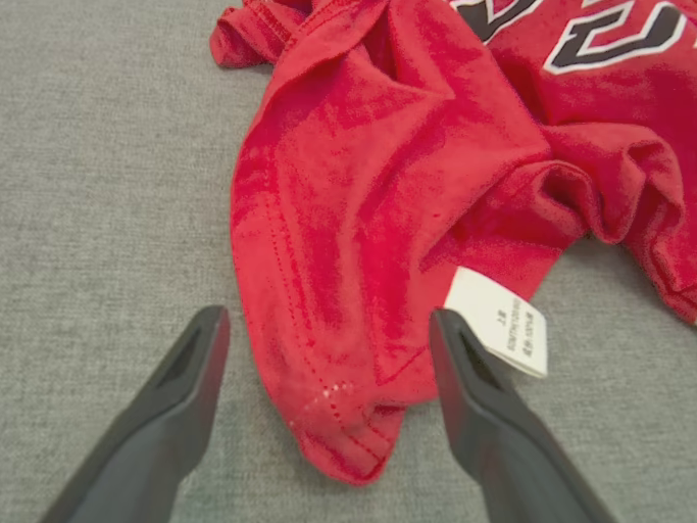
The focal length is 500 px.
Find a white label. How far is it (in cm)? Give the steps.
Position in the image: (506, 324)
Edges: (449, 290), (547, 351)
Span in pixels = sqrt((547 - 449)**2 + (351 - 290)**2) = 115 px
Actual span ~ 3.2 cm
Distance = focal length * actual span / span in pixels = 500 * 3.2 / 115 = 13.9 cm
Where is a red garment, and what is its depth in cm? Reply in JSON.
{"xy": [515, 106], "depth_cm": 17.0}
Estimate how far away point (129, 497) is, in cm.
6.7
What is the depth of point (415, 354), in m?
0.13
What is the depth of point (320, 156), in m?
0.15
